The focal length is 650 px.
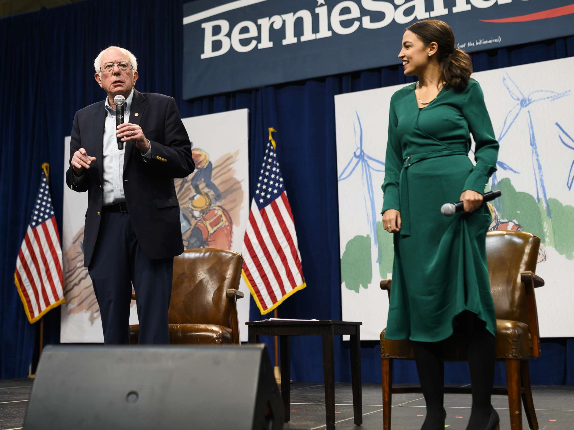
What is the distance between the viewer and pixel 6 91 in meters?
6.41

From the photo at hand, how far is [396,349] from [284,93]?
138 inches

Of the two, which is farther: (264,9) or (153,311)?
(264,9)

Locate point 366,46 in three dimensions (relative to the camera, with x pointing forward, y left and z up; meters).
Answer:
(4.98, -0.61, 1.29)

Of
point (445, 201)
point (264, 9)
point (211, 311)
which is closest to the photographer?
point (445, 201)

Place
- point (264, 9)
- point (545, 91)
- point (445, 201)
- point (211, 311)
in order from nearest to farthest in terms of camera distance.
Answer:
point (445, 201), point (211, 311), point (545, 91), point (264, 9)

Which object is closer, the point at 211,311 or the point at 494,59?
the point at 211,311

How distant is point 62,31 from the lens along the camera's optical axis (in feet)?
20.7

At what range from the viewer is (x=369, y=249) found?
15.5 feet

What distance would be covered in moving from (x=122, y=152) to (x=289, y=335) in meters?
0.94

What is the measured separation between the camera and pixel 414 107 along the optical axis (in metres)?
2.12

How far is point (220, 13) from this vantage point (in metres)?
5.54

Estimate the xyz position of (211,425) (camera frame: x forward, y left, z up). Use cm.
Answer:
(100, 12, -33)

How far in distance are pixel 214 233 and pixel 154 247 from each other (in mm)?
3146

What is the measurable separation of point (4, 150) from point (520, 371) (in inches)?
216

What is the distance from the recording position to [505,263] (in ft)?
7.96

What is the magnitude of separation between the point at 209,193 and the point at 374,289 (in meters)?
1.59

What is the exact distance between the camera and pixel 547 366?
4255 millimetres

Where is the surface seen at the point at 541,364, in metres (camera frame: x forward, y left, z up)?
(4.28, -1.68, -0.99)

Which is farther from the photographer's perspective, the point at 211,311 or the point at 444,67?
the point at 211,311

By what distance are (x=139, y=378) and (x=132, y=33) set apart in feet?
17.9

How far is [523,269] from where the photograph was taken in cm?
238

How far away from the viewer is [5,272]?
5954mm
